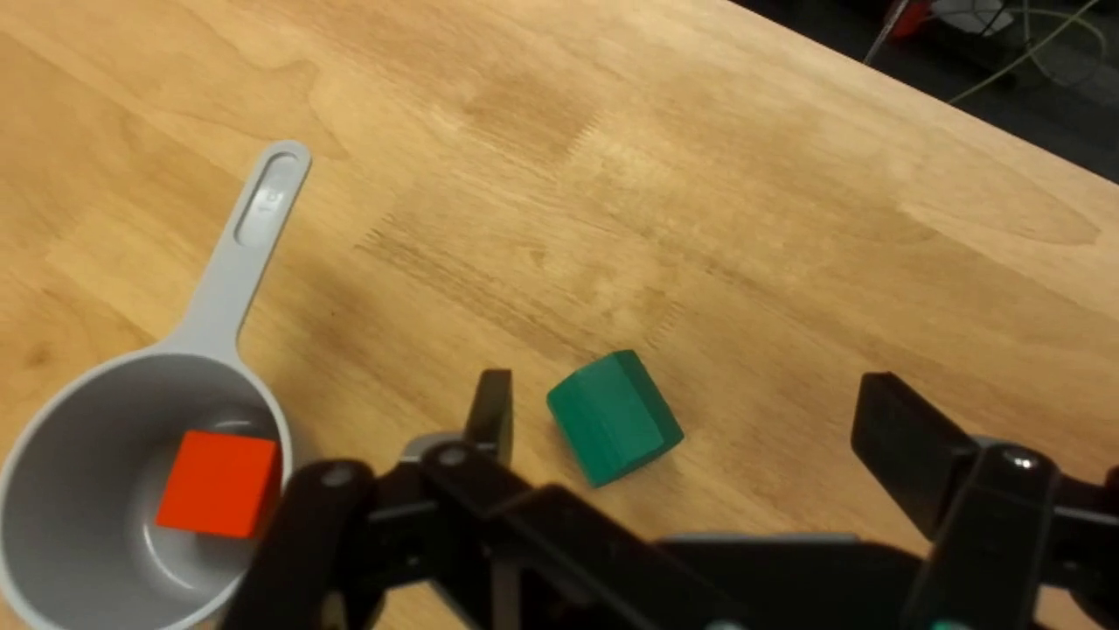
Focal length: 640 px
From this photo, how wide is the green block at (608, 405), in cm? 3.7 centimeters
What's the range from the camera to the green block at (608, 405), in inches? 8.7 inches
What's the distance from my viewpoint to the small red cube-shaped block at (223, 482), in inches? 8.5 inches
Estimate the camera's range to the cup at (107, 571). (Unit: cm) 21.3 centimeters
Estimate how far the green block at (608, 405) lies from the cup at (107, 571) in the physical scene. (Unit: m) 0.175 meters
